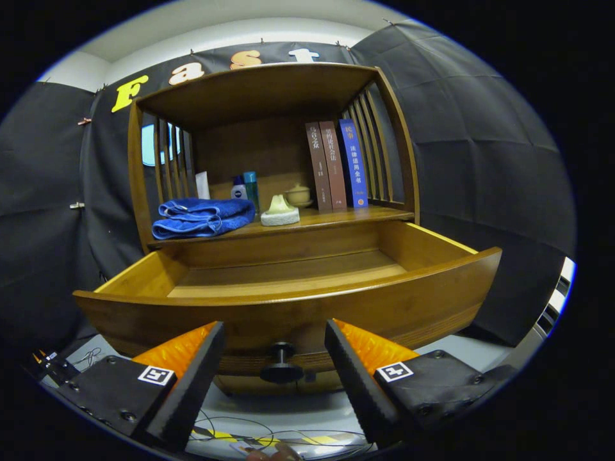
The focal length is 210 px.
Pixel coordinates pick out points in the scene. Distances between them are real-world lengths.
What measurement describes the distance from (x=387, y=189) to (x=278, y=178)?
13.99 inches

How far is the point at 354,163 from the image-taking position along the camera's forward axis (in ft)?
1.62

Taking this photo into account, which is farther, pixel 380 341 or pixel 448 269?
pixel 448 269

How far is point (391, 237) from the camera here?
415 mm

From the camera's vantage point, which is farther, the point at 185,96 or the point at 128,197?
the point at 128,197

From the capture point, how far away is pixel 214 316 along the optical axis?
0.13m

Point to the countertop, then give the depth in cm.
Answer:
[347,217], 39.2 cm

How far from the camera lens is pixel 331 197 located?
528mm

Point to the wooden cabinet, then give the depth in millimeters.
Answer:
(270, 96), 439 millimeters

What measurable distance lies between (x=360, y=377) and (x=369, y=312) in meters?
0.09

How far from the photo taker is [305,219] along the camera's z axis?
1.333 feet

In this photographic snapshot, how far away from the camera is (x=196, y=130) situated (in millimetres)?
578

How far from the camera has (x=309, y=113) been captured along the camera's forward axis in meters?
0.61

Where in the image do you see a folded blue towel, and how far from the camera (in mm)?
[203,216], 356 mm

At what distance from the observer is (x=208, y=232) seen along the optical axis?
0.33 meters

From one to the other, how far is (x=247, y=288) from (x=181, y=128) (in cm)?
59.1

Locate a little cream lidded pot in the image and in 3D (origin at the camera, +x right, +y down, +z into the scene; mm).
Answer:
(299,194), at (-21, -114, 578)

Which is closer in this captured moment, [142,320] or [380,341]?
[380,341]

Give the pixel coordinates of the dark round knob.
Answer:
(280, 363)

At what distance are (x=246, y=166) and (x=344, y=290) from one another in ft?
2.02

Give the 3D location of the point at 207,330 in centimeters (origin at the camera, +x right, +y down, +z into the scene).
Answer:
(-6.3, 7.6, 11.1)

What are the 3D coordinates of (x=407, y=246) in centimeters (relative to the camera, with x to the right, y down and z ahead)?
(18.4, 3.0, 35.1)
